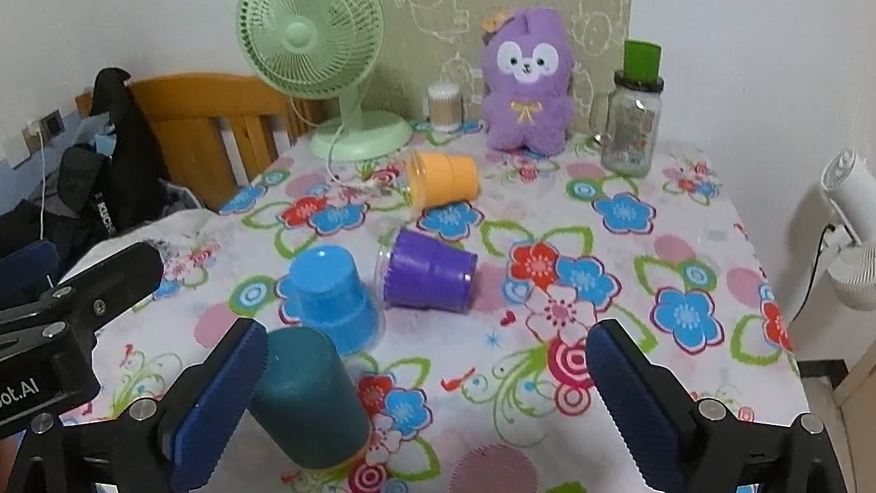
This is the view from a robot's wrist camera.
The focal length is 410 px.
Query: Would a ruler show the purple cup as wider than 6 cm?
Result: yes
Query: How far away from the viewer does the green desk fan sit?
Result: The camera is 46.7 cm from the green desk fan.
